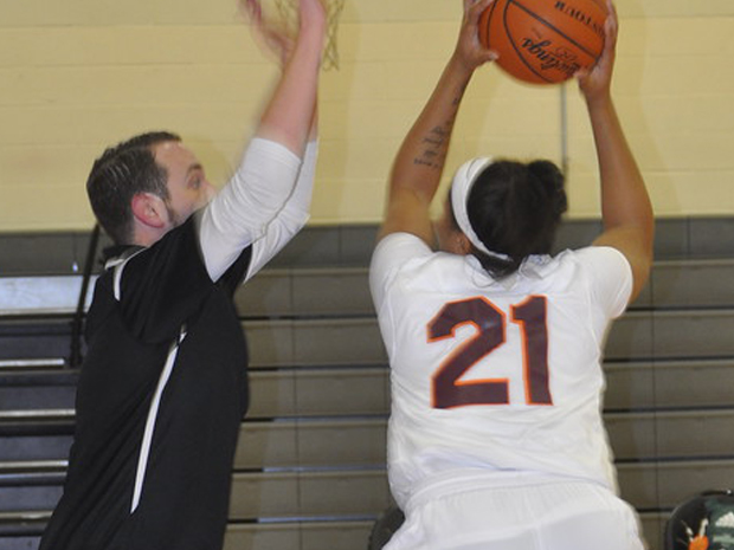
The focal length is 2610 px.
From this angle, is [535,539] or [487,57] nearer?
[535,539]

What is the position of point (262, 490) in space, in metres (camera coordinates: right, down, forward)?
(-0.57, 1.18, 14.32)

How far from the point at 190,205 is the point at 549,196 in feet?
2.89

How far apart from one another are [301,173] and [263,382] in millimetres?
8126

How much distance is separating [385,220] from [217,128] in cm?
836

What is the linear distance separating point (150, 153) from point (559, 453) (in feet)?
4.25

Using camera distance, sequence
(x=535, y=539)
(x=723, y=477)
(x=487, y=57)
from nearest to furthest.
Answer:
(x=535, y=539)
(x=487, y=57)
(x=723, y=477)

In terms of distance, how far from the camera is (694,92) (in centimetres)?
1496

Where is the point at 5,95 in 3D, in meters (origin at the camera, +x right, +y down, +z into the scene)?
(-2.01, -1.00, 14.51)

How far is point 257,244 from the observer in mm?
6070

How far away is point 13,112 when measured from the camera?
14520 mm

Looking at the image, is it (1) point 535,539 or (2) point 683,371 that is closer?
(1) point 535,539

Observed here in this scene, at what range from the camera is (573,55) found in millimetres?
7275

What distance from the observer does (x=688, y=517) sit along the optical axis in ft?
37.6

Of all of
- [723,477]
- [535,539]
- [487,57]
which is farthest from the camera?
[723,477]

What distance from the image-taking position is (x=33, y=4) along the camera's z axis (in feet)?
47.6

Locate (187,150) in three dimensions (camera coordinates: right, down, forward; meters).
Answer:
(-0.44, -0.30, 6.37)

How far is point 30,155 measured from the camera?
572 inches

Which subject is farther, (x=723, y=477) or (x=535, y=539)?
(x=723, y=477)

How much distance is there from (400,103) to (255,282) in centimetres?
130

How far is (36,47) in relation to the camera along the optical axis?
14525 millimetres

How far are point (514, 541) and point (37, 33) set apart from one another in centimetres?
959

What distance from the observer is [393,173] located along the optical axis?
21.8 feet
